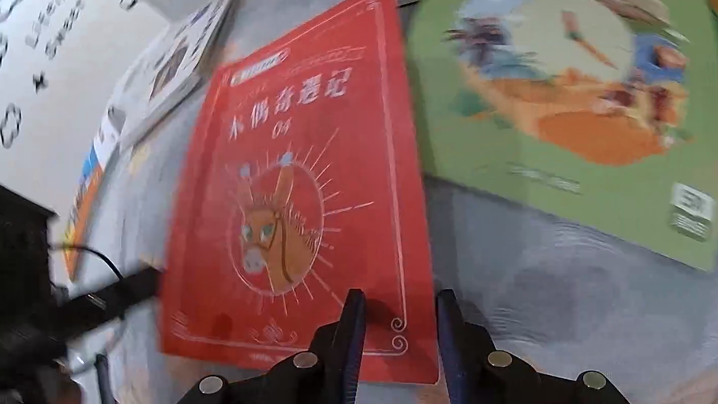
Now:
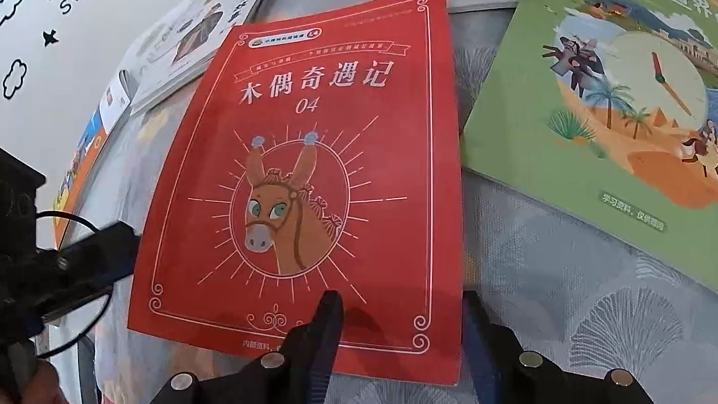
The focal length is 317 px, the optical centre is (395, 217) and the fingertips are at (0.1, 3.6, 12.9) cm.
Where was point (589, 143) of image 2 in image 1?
[492, 116]
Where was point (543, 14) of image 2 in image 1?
[447, 0]
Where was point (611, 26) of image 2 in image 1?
out of view
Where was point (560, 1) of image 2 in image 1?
out of view
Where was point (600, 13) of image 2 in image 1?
out of view
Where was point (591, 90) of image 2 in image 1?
[493, 64]
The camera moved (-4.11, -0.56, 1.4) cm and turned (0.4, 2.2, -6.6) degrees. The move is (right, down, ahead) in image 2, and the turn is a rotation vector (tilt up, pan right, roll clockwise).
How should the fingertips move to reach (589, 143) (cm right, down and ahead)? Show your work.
In image 1: (492, 116)
Lens distortion: too large to triangulate
Depth ≈ 11.1 cm
Right of the camera ≈ 8.1 cm
Down from the camera ≈ -3.1 cm
From the fingertips = (right, down, depth) - fingertips = (8.1, -3.1, 11.1) - (0.1, 3.6, 12.9) = (8.0, -6.7, -1.8) cm
Would the fingertips close on that exact spot? no
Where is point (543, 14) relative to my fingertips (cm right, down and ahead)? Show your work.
In image 1: (447, 0)
Lens distortion: too large to triangulate
Depth ≈ 12.6 cm
Right of the camera ≈ 7.7 cm
Down from the camera ≈ -10.6 cm
From the fingertips = (right, down, depth) - fingertips = (7.7, -10.6, 12.6) - (0.1, 3.6, 12.9) = (7.6, -14.2, -0.3) cm
Would the fingertips close on that exact spot? no
